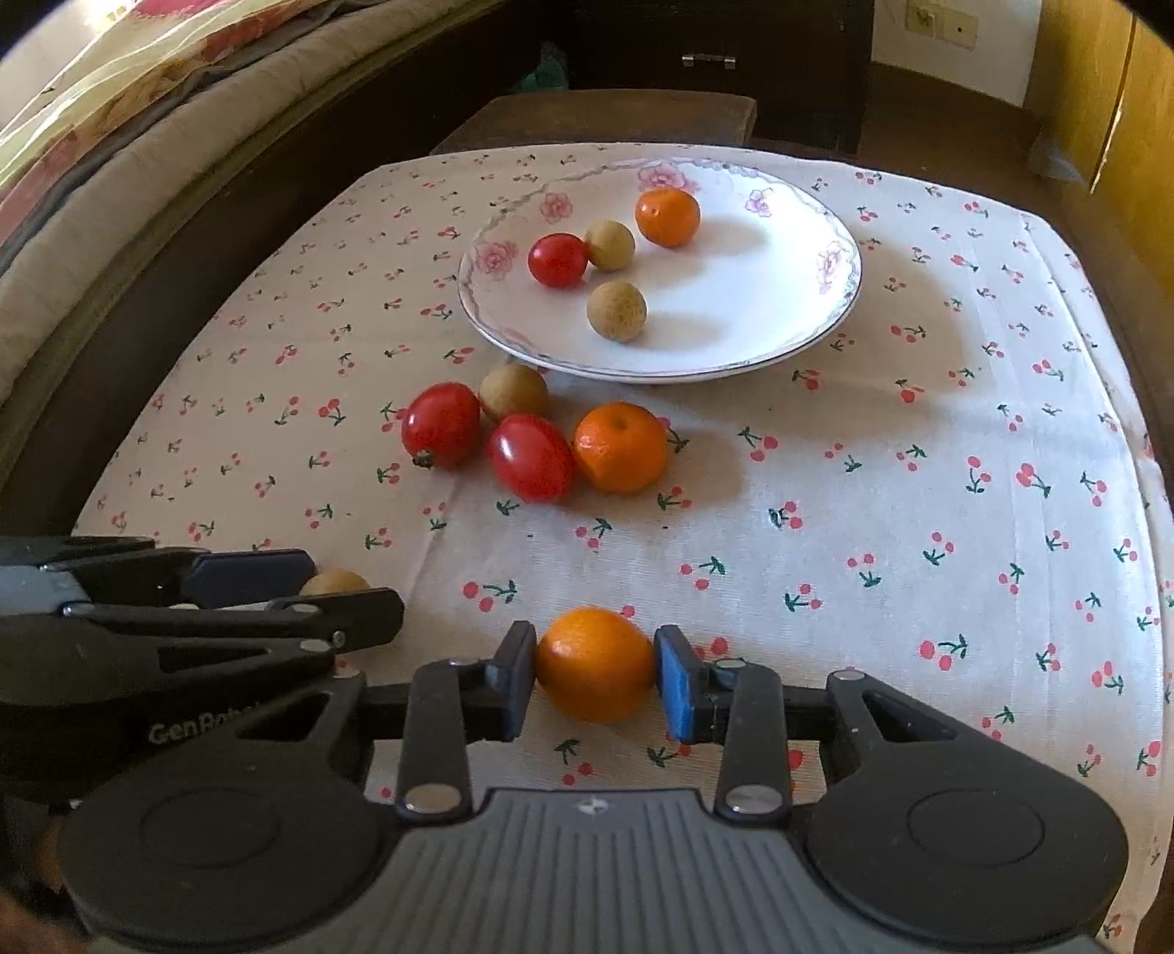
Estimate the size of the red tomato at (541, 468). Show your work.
Actual size ~ 3.4 cm
Endpoints: (498, 425), (566, 493)
Size in the image = sqrt((566 - 498)**2 + (493 - 425)**2) = 96 px
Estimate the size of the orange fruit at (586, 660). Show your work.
Actual size ~ 3.0 cm
Endpoints: (546, 633), (644, 698)
Size in the image = sqrt((644 - 546)**2 + (698 - 633)**2) = 118 px
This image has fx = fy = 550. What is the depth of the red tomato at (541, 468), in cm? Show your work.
Depth = focal length * actual size / size in the image = 550 * 3.4 / 96 = 19.5 cm
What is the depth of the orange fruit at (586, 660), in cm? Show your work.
Depth = focal length * actual size / size in the image = 550 * 3.0 / 118 = 14.0 cm
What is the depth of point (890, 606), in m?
0.164
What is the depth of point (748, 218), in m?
0.255
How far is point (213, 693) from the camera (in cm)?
7.8
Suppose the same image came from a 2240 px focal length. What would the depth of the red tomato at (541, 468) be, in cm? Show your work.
Depth = focal length * actual size / size in the image = 2240 * 3.4 / 96 = 79.3 cm
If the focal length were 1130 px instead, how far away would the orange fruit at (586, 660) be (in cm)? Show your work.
Depth = focal length * actual size / size in the image = 1130 * 3.0 / 118 = 28.7 cm
